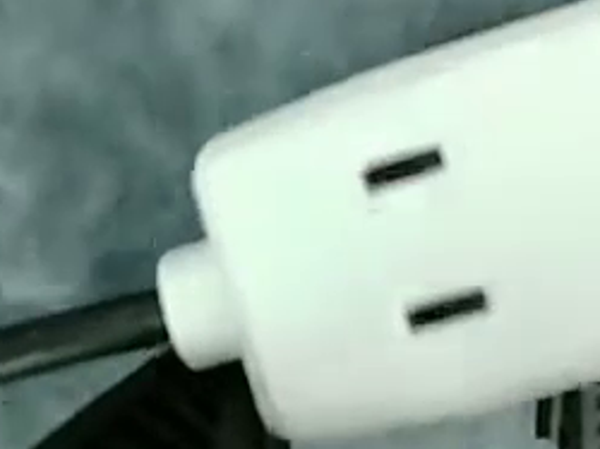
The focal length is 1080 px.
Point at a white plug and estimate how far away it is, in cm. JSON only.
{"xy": [574, 195], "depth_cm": 8.8}
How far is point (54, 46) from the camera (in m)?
0.097
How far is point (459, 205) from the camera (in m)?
0.089
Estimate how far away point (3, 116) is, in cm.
10.1
